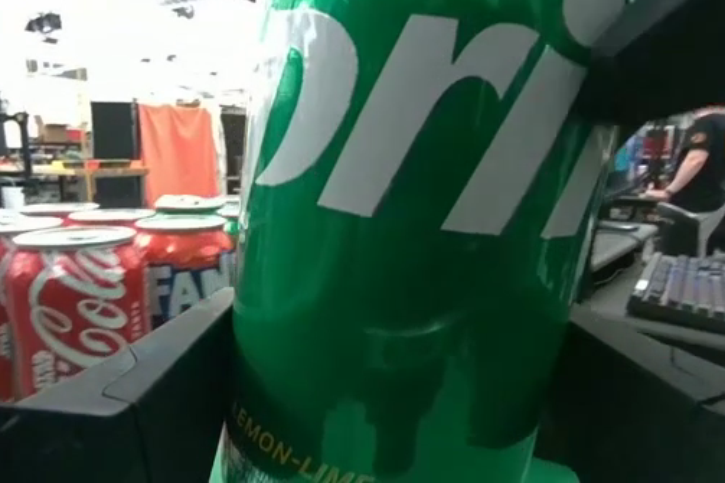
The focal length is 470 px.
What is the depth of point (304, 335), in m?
0.072
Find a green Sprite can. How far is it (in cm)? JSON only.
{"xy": [425, 157], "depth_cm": 6.4}
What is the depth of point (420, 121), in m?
0.063
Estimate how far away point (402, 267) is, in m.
0.067
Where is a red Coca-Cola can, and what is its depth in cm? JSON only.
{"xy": [111, 215], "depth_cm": 31.8}
